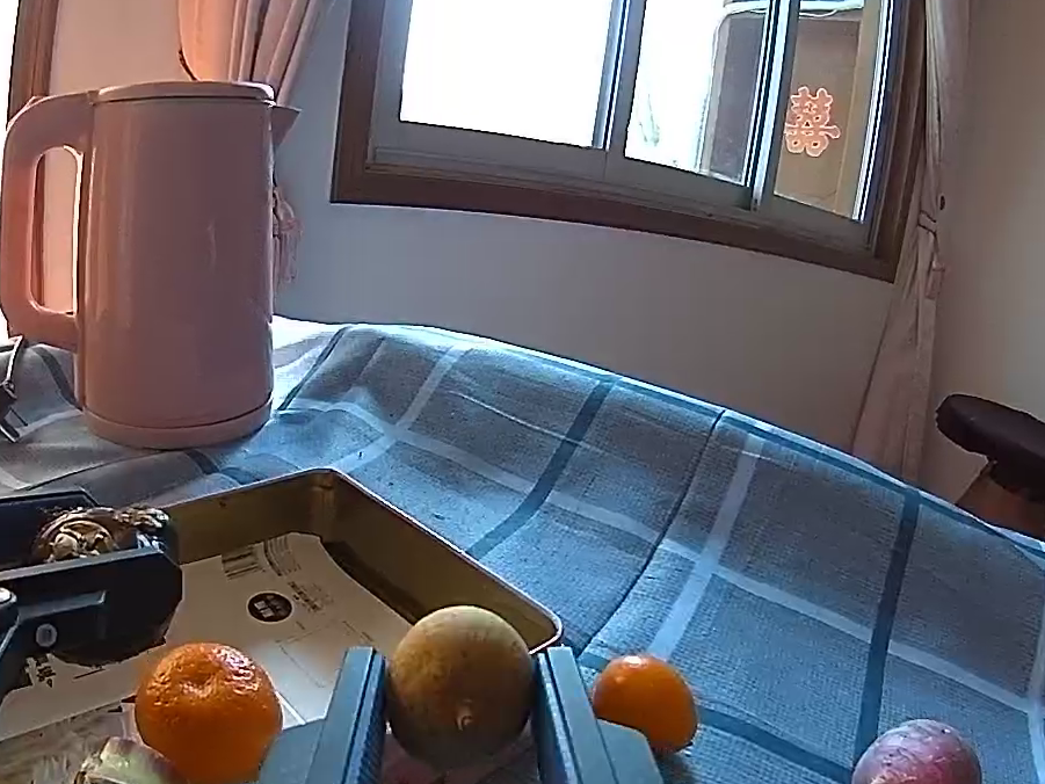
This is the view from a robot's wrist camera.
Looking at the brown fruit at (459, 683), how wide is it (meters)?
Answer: Approx. 0.024 meters
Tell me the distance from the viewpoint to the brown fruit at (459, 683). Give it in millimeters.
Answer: Approx. 110 millimeters
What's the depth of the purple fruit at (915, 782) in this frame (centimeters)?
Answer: Approx. 19.1 centimeters
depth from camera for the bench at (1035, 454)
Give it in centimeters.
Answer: Approx. 142.2 centimeters
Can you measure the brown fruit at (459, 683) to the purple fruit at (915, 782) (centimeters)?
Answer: Approx. 19.0 centimeters
